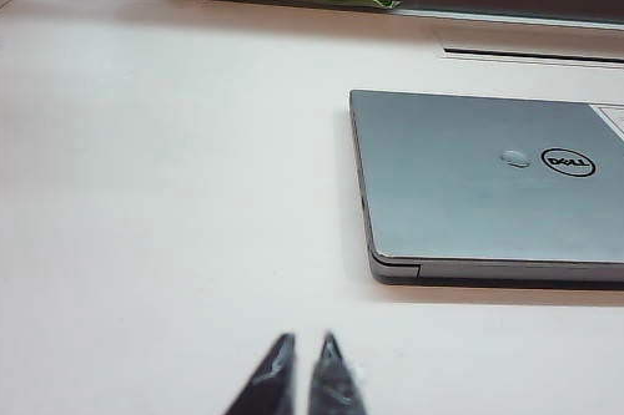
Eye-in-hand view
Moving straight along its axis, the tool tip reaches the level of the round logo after 311 millimetres.
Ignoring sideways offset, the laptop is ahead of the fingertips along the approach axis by 262 millimetres.
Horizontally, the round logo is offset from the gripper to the right.
